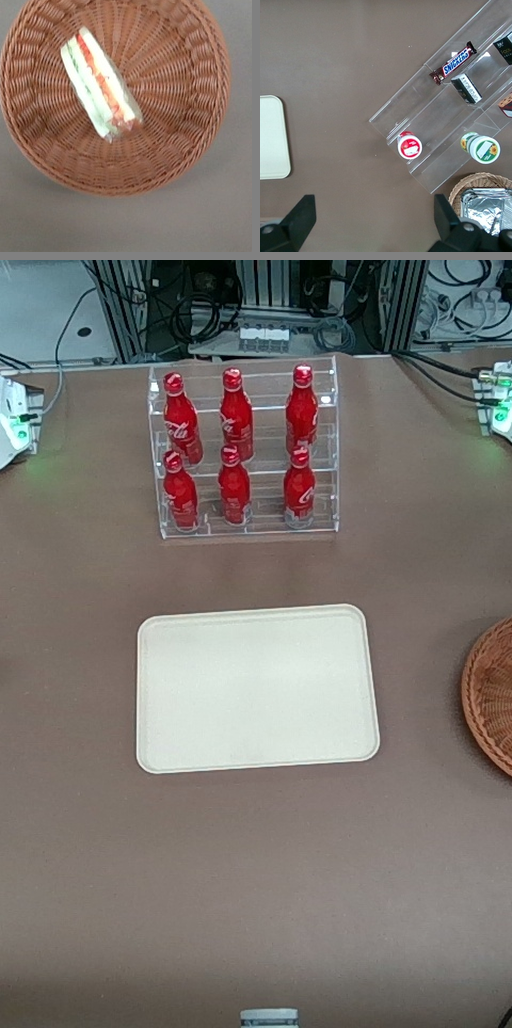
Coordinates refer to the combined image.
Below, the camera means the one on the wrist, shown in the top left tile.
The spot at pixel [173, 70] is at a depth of 20.8 in.
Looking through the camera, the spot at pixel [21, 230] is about 23.3 in away.
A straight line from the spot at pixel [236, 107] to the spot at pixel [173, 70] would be 4.4 in long.
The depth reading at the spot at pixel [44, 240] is 23.5 in.
